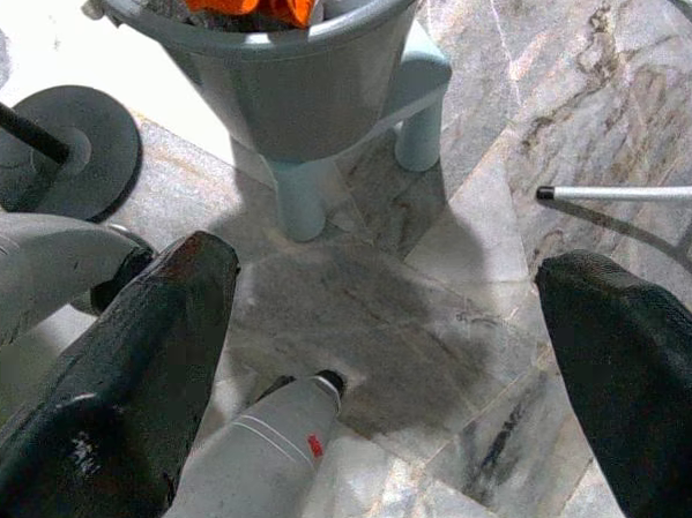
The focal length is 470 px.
Using depth, how far is the point at (670,60) from the point at (508,367), in centimetres?

About 67.6 centimeters apart.

what is distance of the point at (232,19) to the camera
[centimetres]

The point at (232,19) sits about 34.2 centimeters away.

Could you work out the distance between the point at (590,163) and the point at (232,19), in centimetres?

It's about 75.7 centimeters.

